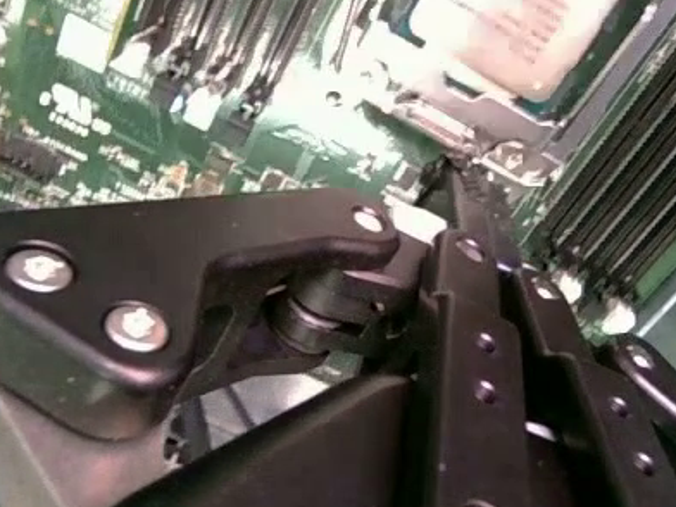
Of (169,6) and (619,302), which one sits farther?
(619,302)

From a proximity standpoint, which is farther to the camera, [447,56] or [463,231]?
[447,56]

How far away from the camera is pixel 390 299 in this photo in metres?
0.115

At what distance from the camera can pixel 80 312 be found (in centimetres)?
7.3

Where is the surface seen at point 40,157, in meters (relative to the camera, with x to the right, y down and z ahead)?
(-0.089, -0.029, 0.215)

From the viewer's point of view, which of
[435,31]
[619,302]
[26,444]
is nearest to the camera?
[26,444]

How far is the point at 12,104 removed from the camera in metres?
0.208

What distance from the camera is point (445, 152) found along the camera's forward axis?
0.198 m

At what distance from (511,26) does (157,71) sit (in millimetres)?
91

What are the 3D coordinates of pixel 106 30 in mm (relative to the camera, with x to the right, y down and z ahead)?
(-63, -61, 194)

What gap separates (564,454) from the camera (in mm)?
91

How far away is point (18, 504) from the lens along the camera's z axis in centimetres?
7.2

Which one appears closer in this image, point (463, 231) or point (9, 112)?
point (463, 231)

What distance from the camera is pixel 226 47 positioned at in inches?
7.34

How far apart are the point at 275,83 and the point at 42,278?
12.9 centimetres

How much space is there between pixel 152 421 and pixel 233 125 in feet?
0.391

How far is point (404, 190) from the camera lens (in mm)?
206

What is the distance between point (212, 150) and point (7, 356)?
142 millimetres

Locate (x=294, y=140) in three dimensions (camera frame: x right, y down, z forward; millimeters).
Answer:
(-12, -33, 202)

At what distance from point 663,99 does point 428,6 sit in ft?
0.228

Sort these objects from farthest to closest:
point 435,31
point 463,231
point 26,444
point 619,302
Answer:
point 619,302 > point 435,31 > point 463,231 > point 26,444

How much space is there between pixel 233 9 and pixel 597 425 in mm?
142

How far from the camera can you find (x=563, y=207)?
0.199m
